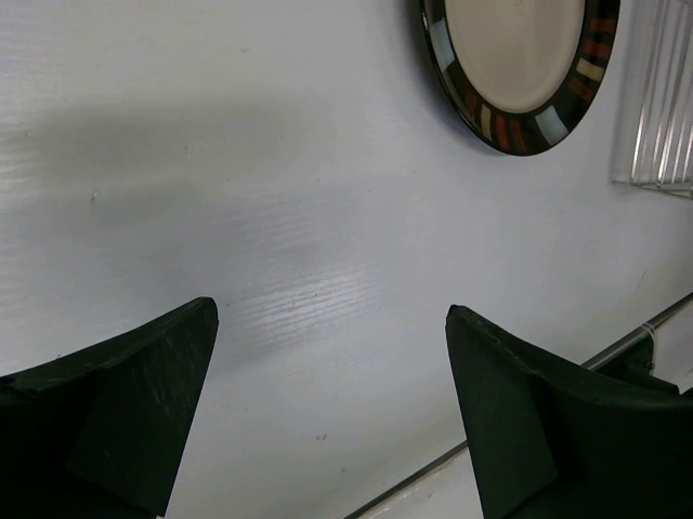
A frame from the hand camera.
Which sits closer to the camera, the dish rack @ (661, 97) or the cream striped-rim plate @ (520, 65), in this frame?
the cream striped-rim plate
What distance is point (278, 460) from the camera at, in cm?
28.6 centimeters
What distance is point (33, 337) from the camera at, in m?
0.194 meters
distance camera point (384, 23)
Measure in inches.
10.3 inches
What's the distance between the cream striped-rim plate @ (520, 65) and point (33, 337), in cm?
35.9 centimeters
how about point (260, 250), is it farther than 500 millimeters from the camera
no
